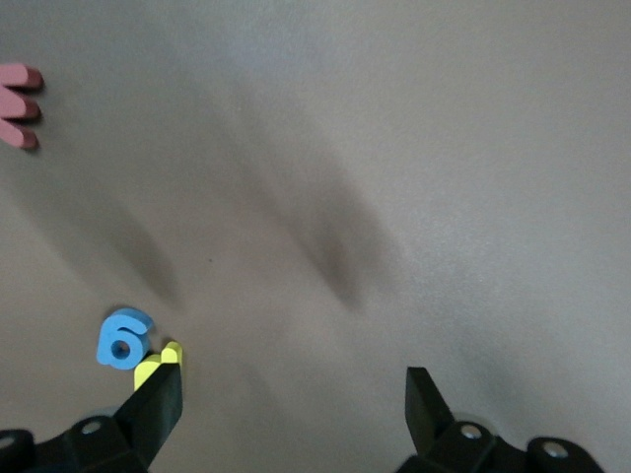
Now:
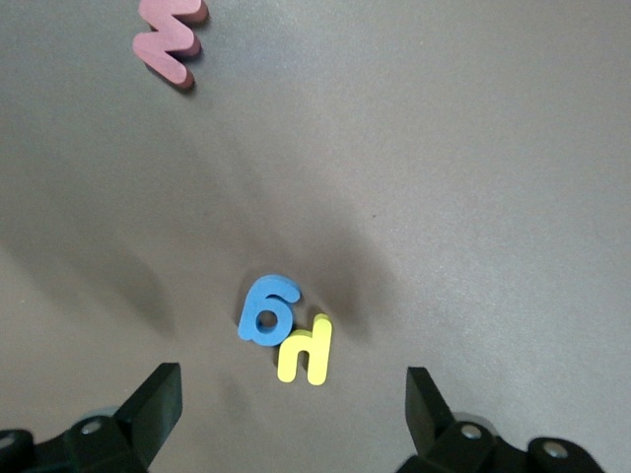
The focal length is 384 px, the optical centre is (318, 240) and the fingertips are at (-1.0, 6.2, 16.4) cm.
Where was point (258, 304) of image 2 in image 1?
[111, 335]
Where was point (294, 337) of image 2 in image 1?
[145, 363]
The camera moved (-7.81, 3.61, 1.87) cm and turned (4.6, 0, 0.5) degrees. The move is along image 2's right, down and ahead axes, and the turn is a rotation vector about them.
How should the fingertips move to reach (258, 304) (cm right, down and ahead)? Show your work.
In image 1: (111, 335)
Lens distortion: small
Without the rotation = (111, 335) rotated by (-4.6, 0, -0.5) degrees = (107, 370)
Shift in x = 107 − 258 = -151 px
Pixels from centre = 107 − 318 = -211 px
Depth = (focal length × move right − pixels from centre × move ahead) ÷ shift = (384 × (-7.81) − (-211) × 1.87) ÷ (-151) = (-2999.04 − (-394.57)) ÷ (-151) = -2604.47 ÷ (-151) = 17.2 cm
Right of the camera = (x − centre x) × depth ÷ focal length = (258 − 318) × 17.2 ÷ 384 = -2.7 cm
Down from the camera = (y − centre y) × depth ÷ focal length = (304 − 240) × 17.2 ÷ 384 = 2.9 cm
Offset = (right, down, depth) − fingertips = (-2.7, 2.9, 17.2) − (-1.0, 6.2, 16.4) = (-1.7, -3.3, 0.8) cm
Would the fingertips close on that exact spot? no
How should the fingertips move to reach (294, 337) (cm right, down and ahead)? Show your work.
In image 1: (145, 363)
Lens distortion: small
Without the rotation = (145, 363) rotated by (-4.6, 0, -0.5) degrees = (141, 400)
Shift in x = 141 − 294 = -153 px
Pixels from centre = 141 − 318 = -177 px
Depth = (focal length × move right − pixels from centre × move ahead) ÷ shift = (384 × (-7.81) − (-177) × 1.87) ÷ (-153) = (-2999.04 − (-330.99)) ÷ (-153) = -2668.05 ÷ (-153) = 17.4 cm
Right of the camera = (x − centre x) × depth ÷ focal length = (294 − 318) × 17.4 ÷ 384 = -1.1 cm
Down from the camera = (y − centre y) × depth ÷ focal length = (337 − 240) × 17.4 ÷ 384 = 4.4 cm
Offset = (right, down, depth) − fingertips = (-1.1, 4.4, 17.4) − (-1.0, 6.2, 16.4) = (-0.1, -1.8, 1.0) cm
Would the fingertips close on that exact spot? maybe
